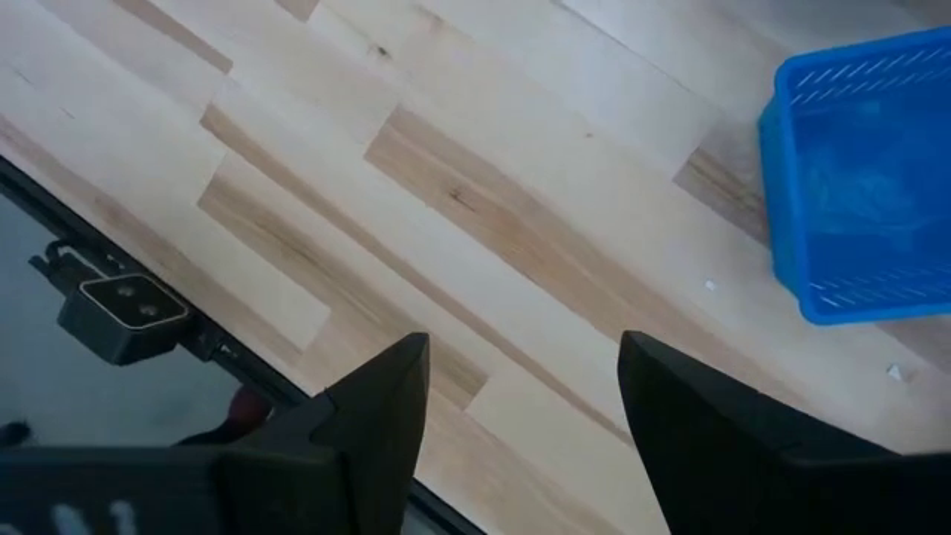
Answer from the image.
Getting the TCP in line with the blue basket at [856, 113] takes 185 mm right and 44 mm up.
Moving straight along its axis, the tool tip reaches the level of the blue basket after 166 mm.
